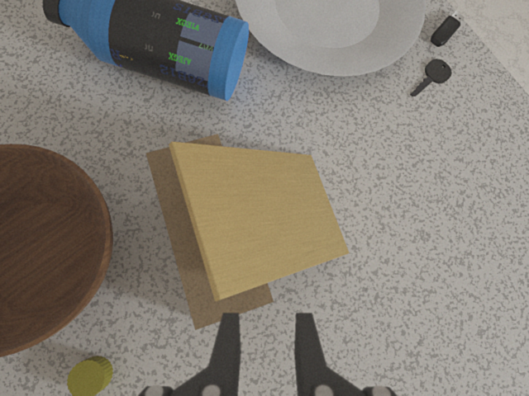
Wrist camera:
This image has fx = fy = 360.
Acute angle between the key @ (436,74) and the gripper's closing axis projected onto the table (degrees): 42
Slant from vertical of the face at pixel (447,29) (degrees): 89
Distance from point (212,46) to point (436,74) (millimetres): 234
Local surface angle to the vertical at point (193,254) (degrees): 90
